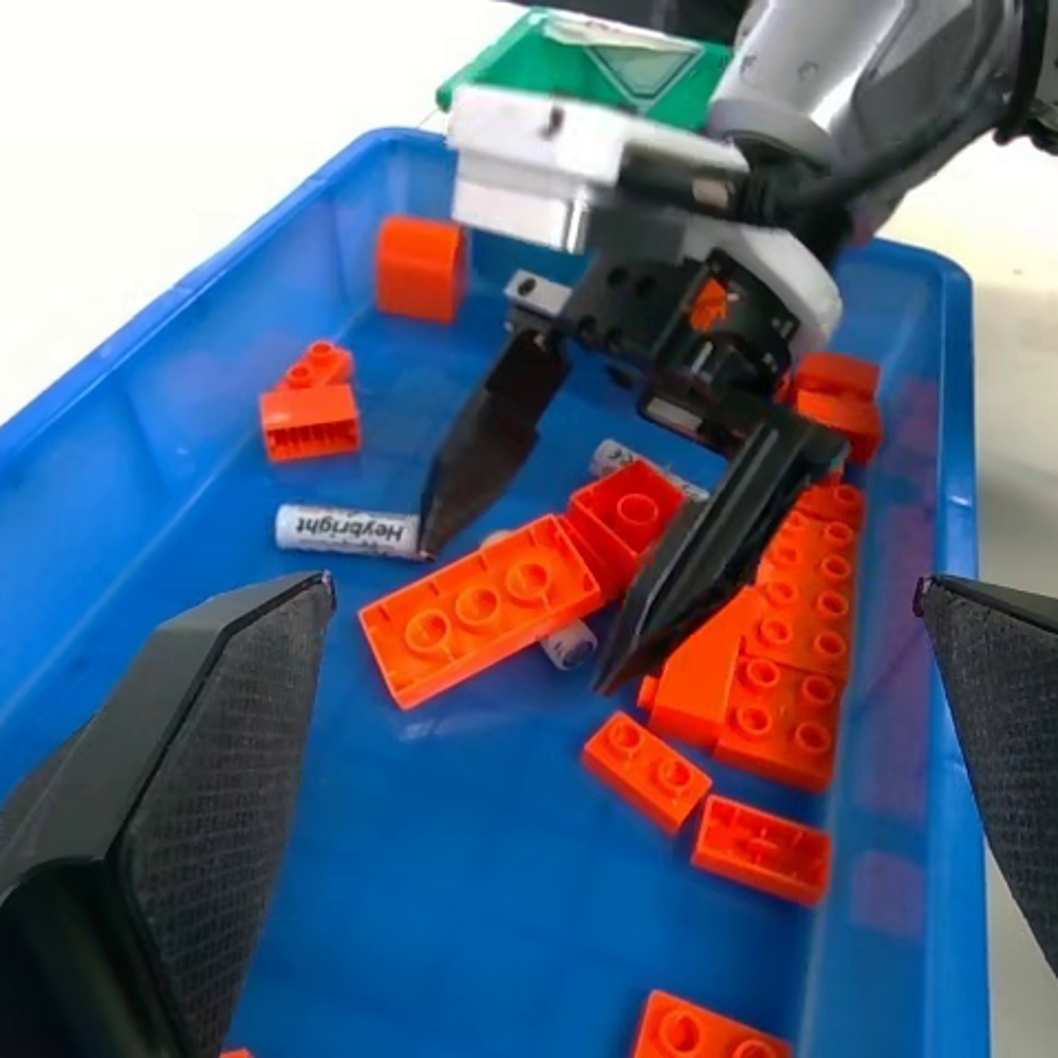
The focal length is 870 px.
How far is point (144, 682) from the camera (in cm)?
7.0
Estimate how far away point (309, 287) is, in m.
0.30
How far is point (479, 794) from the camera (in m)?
0.22
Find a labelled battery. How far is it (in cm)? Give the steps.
Position in the image: (344, 530)
Opposite edges: (274, 525), (416, 537)
Size in the image = √((416 − 274)² + (537 − 525)²) = 143 px
Actual size ≈ 4.2 cm
Distance = focal length × actual size ÷ size in the image = 870 × 4.2 ÷ 143 = 25.6 cm
